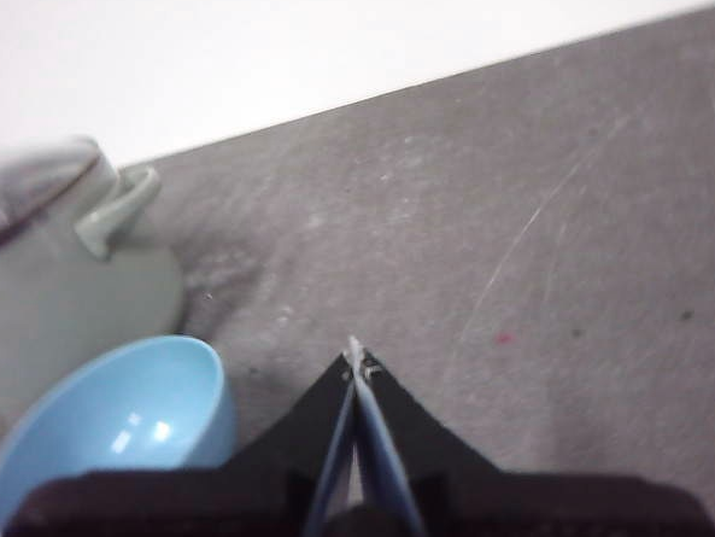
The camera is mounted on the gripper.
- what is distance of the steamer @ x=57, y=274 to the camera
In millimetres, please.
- Approx. 303 mm.
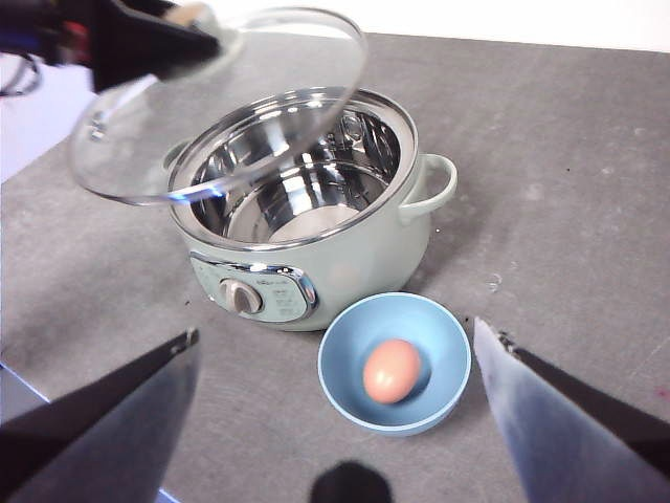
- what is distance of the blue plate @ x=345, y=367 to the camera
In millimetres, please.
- Approx. 403 mm.
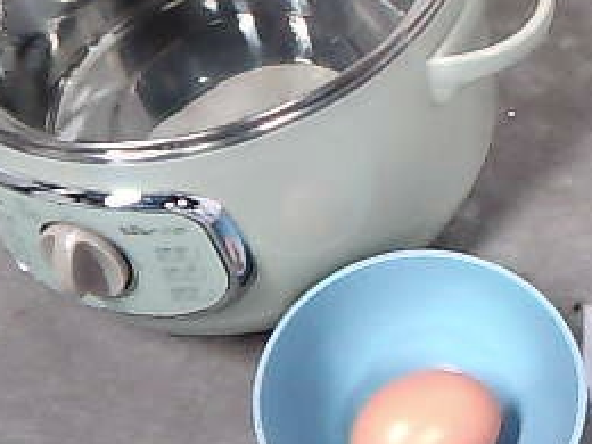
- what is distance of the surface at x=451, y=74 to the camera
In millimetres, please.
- Approx. 382 mm.
